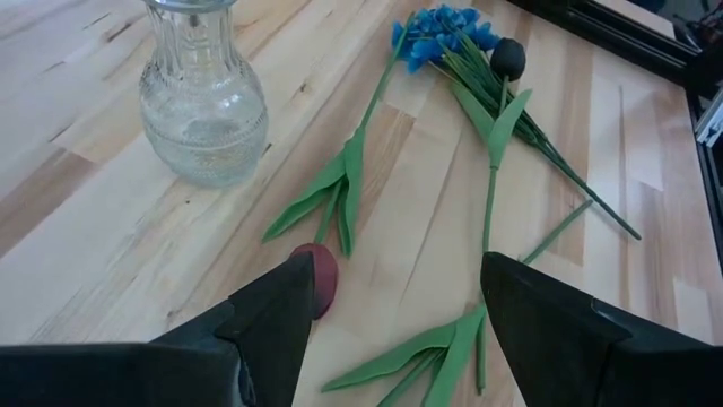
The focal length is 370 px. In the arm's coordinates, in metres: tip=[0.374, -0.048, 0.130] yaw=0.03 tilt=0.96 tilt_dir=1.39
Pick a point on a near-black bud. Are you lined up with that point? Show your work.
Near-black bud: pixel (510, 57)
Spot straight below the gripper: (319, 358)
Error right in the picture ≈ 0.164 m
Error up in the picture ≈ 0.281 m
Picture right, in the arm's axes = (cos(yaw), sin(yaw)) = (cos(0.03), sin(0.03)) = (1.000, 0.030)
Picture up, in the arm's axes = (-sin(yaw), cos(yaw)) = (-0.030, 1.000)
Move = error right · picture right + error up · picture up = 0.164 · (1.000, 0.030) + 0.281 · (-0.030, 1.000) = (0.156, 0.286) m
Target = tip + move = (0.374, -0.048) + (0.156, 0.286) = (0.530, 0.238) m
Distance to move = √(0.156² + 0.286²) = 0.326 m
Lined up (within 0.02 m)? 0.326 ≥ 0.02, so no
